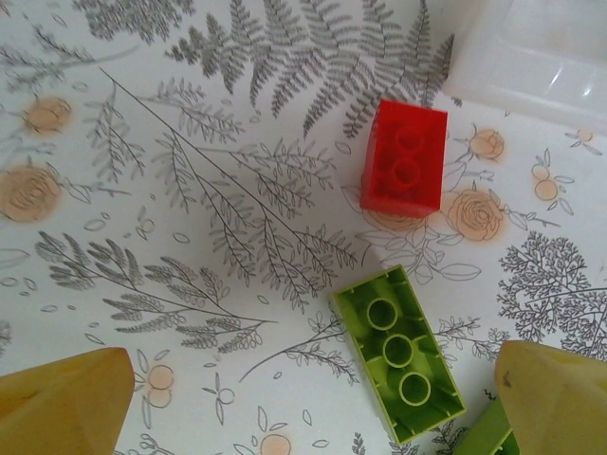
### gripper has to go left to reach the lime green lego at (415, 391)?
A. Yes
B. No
B. No

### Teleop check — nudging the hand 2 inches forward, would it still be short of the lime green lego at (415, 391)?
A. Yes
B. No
B. No

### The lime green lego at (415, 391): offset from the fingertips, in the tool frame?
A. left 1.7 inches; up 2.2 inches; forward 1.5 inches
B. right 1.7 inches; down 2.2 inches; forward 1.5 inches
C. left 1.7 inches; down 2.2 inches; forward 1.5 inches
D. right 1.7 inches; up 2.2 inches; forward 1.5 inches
B. right 1.7 inches; down 2.2 inches; forward 1.5 inches

